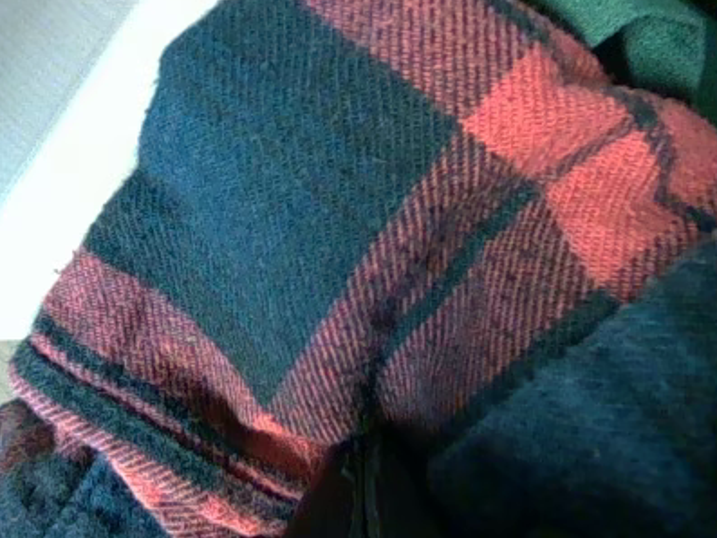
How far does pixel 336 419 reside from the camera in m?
0.087

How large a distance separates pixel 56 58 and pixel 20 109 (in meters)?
0.024

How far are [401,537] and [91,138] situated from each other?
199 millimetres

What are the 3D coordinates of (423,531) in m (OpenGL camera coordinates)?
(0.007, -0.028, -0.063)

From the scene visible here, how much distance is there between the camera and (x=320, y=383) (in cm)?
8.7

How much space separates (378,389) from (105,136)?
0.171 meters

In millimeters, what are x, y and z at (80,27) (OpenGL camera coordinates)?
(-102, 89, -215)

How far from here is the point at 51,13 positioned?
8.56 inches

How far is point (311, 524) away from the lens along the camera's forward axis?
65mm

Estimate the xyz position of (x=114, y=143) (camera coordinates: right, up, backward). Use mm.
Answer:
(-89, 46, -213)

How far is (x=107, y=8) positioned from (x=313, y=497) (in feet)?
0.678

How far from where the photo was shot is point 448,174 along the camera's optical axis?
3.34 inches

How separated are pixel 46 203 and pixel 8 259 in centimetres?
2.7

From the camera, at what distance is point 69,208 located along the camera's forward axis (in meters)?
0.217

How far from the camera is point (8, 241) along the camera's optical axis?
8.76 inches

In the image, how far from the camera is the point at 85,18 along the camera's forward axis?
0.215m

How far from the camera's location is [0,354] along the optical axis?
0.735 feet
